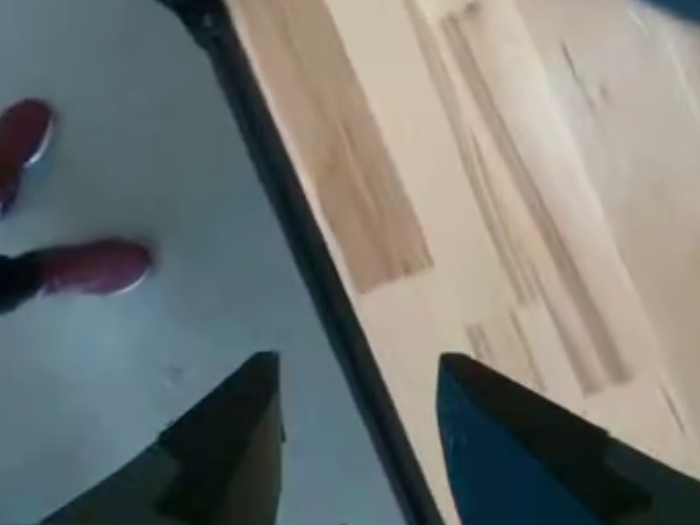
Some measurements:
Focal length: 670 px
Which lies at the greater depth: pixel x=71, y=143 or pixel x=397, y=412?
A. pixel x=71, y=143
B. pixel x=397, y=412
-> A
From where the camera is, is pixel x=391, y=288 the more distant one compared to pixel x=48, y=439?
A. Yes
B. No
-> B
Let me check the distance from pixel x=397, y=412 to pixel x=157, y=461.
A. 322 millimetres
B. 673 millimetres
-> A
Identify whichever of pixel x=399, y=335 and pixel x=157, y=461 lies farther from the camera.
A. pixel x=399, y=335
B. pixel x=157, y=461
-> A
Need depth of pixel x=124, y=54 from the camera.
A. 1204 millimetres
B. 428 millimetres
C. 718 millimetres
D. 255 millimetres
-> A
